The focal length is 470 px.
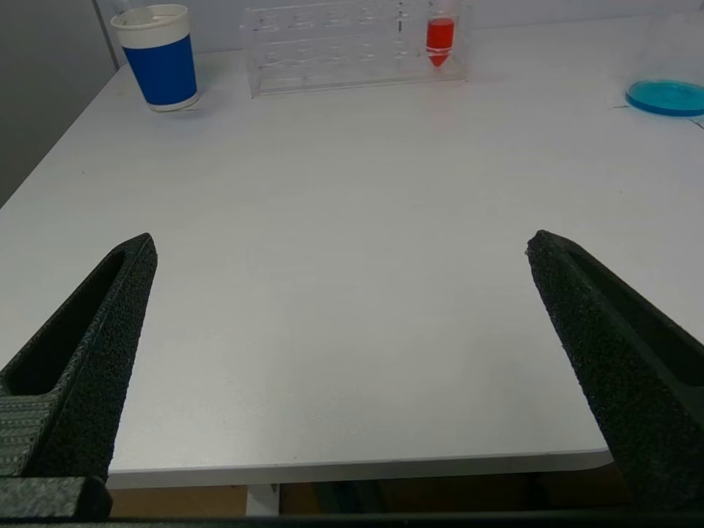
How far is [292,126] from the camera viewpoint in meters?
0.463

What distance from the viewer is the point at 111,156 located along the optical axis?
437 millimetres

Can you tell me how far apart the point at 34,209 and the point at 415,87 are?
39.3cm

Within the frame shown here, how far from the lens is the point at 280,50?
1.909 feet

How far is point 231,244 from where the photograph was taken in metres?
0.333

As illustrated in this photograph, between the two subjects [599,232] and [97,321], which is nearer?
[97,321]

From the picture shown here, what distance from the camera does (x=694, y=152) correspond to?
399mm

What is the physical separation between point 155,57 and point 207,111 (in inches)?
2.88

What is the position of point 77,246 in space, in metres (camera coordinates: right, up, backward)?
(-0.207, 0.013, -0.338)

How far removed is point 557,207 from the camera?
1.152 feet

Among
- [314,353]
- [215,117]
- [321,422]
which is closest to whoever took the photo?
[321,422]

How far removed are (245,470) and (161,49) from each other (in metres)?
0.425

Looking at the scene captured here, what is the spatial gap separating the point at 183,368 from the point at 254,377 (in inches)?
1.64

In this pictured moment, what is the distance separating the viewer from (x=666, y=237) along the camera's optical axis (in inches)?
12.72

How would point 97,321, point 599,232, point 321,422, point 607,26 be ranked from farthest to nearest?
point 607,26 > point 599,232 > point 321,422 > point 97,321

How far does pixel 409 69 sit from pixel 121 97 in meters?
0.344

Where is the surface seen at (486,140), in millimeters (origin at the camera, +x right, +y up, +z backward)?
(117, 108, -425)

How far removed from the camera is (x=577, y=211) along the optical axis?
34.6 cm

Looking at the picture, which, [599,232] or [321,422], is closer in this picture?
[321,422]

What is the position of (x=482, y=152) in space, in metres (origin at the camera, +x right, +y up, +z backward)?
(0.110, 0.094, -0.411)

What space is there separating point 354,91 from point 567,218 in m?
0.281

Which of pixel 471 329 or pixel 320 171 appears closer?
pixel 471 329

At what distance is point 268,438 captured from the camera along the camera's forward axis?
0.742ft
